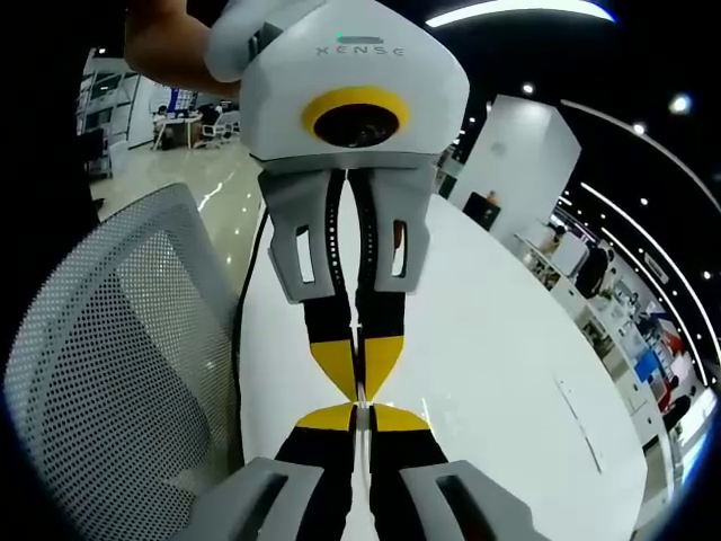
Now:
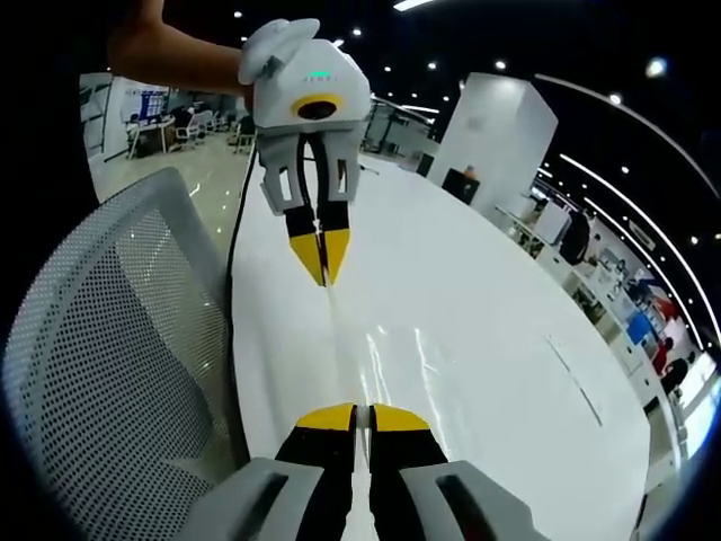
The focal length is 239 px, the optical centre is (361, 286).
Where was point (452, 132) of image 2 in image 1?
[476, 154]
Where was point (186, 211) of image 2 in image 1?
[194, 230]
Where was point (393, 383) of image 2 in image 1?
hidden
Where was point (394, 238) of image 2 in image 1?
hidden
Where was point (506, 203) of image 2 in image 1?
[525, 231]
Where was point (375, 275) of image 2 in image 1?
hidden
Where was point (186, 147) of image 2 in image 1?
[211, 145]
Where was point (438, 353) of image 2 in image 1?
[447, 401]
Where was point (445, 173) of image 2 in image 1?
[467, 196]
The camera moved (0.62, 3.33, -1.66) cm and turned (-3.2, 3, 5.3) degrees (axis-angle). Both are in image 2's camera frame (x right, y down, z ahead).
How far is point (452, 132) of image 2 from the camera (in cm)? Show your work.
Same point in image 1: (476, 154)
Lens distortion: too large to triangulate
Depth by eye ≈ 202.5 cm
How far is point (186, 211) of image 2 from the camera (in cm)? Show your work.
Same point in image 1: (194, 230)
Lens distortion: too large to triangulate
Depth by eye ≈ 21.7 cm
